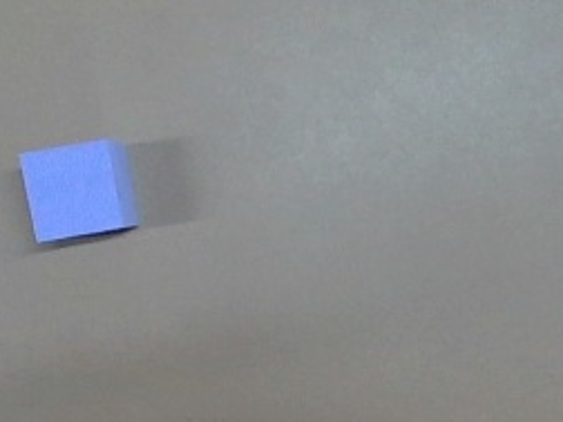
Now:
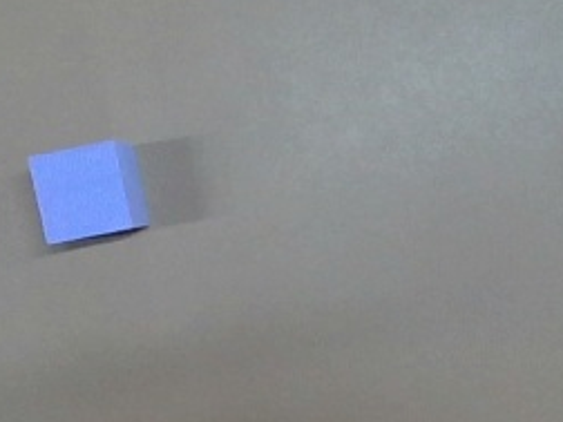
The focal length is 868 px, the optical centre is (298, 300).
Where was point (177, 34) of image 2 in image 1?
[171, 35]
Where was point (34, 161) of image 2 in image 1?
[25, 159]
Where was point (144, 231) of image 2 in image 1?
[133, 231]
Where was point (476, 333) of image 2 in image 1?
[463, 339]
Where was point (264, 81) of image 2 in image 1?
[257, 84]
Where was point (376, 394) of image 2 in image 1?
[363, 397]
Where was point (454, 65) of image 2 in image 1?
[446, 73]
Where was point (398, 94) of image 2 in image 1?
[390, 100]
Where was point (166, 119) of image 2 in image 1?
[158, 120]
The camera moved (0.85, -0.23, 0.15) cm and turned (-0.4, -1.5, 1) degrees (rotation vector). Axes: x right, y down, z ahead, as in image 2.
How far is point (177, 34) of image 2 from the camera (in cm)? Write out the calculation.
Match in image 1: (171, 35)
Lens distortion: small
Corrected for the turn = (171, 35) rotated by (0.4, 1.5, -1) degrees = (189, 31)
Parallax in x = 189 - 177 = 12 px
Pixels from centre = 189 - 298 = -109 px
Depth = (focal length * move right - pixels from centre * move ahead) / parallax = (868 * 0.85 - (-109) * 0.15) / 12 = (737.8 - (-16.35)) / 12 = 754.15 / 12 = 62.8 cm
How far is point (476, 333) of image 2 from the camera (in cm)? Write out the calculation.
Match in image 1: (463, 339)
Lens distortion: small
Corrected for the turn = (463, 339) rotated by (0.4, 1.5, -1) degrees = (487, 330)
Parallax in x = 487 - 476 = 11 px
Pixels from centre = 487 - 298 = 189 px
Depth = (focal length * move right - pixels from centre * move ahead) / parallax = (868 * 0.85 - 189 * 0.15) / 11 = (737.8 - 28.35) / 11 = 709.45 / 11 = 64.5 cm
